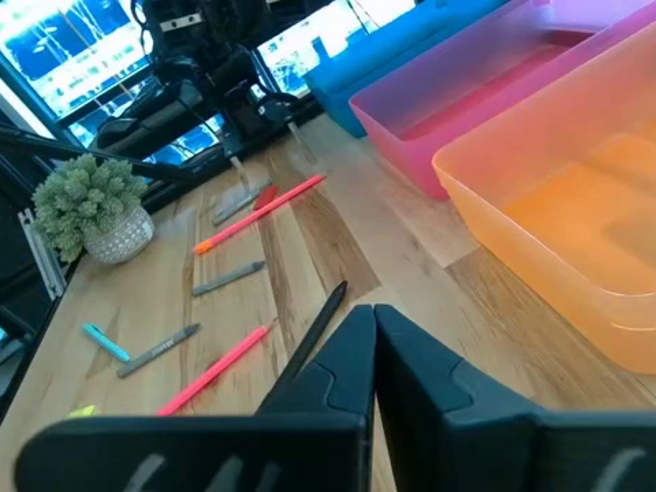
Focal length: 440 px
Looking through the camera, the surface at (11, 201) is about 67 cm away.
In the real scene, the surface at (647, 111) and the surface at (645, 178) are separated by 8 cm, point to point.
The distance between the lens and the surface at (268, 338) is 36 cm.
The depth of the surface at (391, 291) is 33 cm.
The surface at (645, 178) has a depth from the camera of 30 cm.
